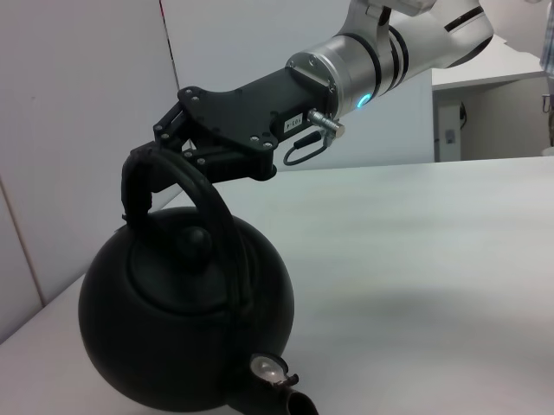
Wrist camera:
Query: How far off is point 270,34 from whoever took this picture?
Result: 32in.
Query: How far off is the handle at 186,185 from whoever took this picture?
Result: 11in.
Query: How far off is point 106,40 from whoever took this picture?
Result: 27in.
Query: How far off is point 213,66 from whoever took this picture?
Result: 33in.
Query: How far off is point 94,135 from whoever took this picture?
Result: 26in.
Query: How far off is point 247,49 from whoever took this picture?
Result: 32in.
